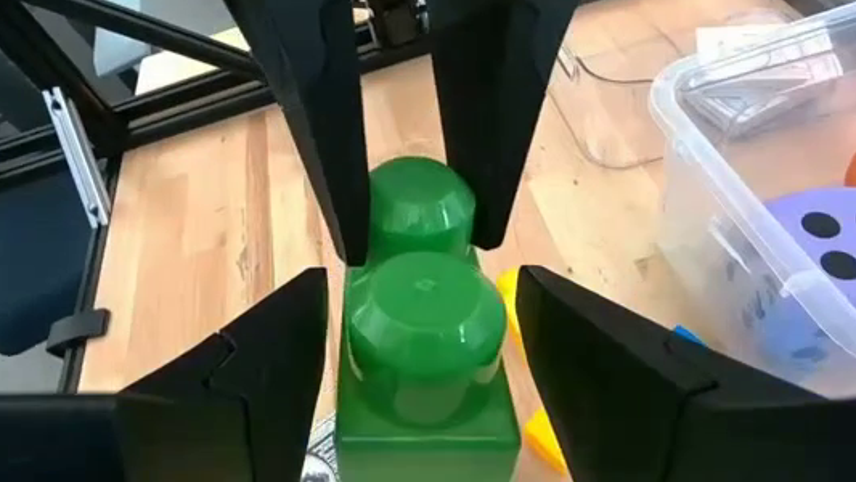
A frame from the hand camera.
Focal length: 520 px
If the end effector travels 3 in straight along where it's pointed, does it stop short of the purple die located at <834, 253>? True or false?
True
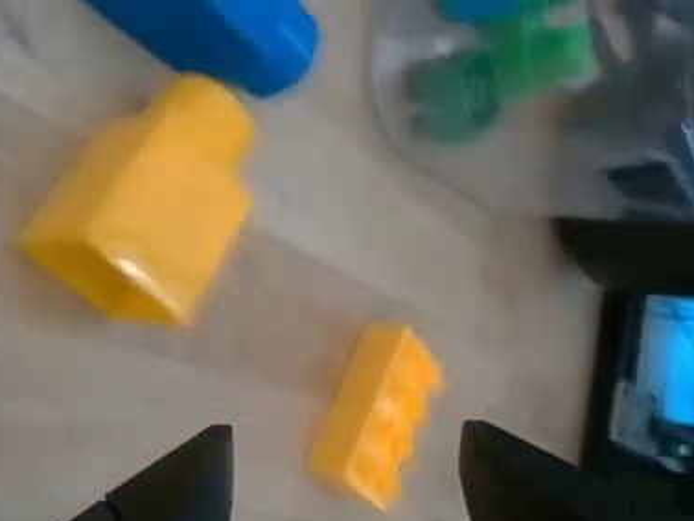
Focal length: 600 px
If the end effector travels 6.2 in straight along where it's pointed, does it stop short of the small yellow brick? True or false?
False
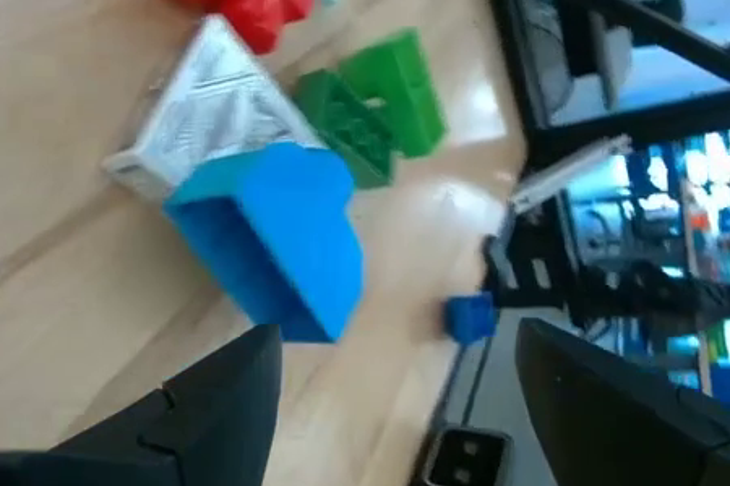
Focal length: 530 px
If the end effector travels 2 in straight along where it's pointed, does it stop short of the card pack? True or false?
True
